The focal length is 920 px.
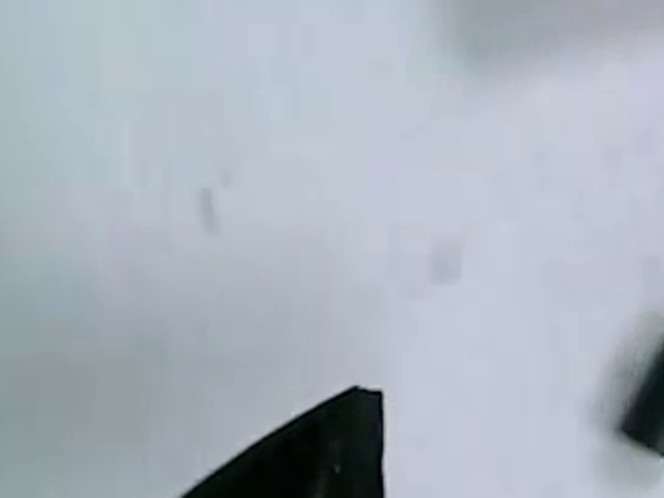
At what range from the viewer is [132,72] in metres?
0.296

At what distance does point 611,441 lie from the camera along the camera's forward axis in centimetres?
23.7

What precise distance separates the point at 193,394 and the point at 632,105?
0.489ft

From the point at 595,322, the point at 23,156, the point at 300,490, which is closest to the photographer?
the point at 300,490

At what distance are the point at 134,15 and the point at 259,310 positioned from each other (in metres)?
0.103

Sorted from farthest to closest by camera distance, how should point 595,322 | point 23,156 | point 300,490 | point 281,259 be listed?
point 23,156 > point 281,259 > point 595,322 > point 300,490

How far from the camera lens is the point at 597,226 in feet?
0.819

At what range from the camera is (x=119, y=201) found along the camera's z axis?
288mm

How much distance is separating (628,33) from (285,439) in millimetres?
185

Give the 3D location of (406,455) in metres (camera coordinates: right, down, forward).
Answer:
(0.020, 0.057, 0.251)

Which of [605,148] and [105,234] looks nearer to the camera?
[605,148]

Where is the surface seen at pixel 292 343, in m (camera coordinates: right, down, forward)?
(-0.011, 0.027, 0.265)

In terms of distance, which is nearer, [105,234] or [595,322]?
[595,322]

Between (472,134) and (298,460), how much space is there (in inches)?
6.46

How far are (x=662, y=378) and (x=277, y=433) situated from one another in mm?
137

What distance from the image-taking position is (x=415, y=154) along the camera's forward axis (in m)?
0.268

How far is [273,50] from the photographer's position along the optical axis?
286 mm

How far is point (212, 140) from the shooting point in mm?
285

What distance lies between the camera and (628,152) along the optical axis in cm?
25.2

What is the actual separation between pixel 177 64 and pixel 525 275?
0.125 meters

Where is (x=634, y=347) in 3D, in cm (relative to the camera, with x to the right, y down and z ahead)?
(8.1, 2.6, 24.1)

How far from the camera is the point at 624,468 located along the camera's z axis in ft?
0.772
